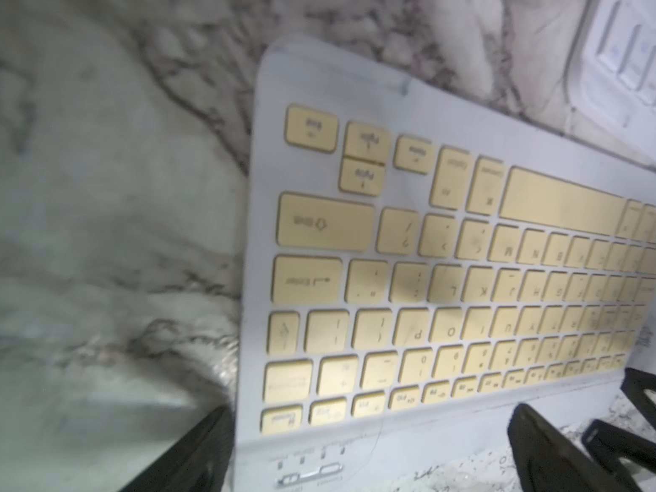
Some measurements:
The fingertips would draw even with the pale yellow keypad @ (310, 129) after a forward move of 21 mm.
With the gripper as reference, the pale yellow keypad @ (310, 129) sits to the left.
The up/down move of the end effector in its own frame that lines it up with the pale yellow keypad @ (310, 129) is 83 mm up.
